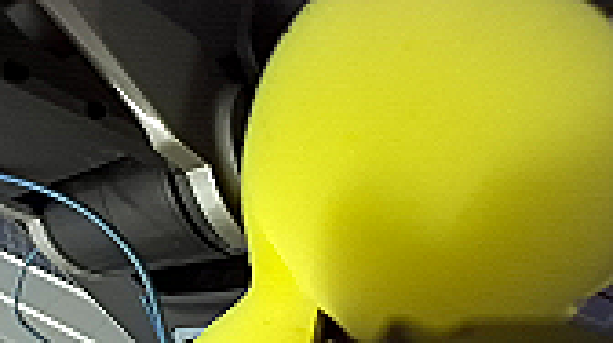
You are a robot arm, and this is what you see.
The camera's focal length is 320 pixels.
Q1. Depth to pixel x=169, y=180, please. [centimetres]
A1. Roughly 18.2 centimetres.

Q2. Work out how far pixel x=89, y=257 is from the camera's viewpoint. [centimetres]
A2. Roughly 22.2 centimetres.

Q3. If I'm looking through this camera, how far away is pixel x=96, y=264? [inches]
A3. Roughly 8.9 inches.

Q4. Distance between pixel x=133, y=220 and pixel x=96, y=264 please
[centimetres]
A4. Roughly 6.4 centimetres.

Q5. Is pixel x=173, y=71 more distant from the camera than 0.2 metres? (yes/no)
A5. No.

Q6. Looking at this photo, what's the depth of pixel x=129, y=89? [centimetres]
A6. Roughly 14.7 centimetres.

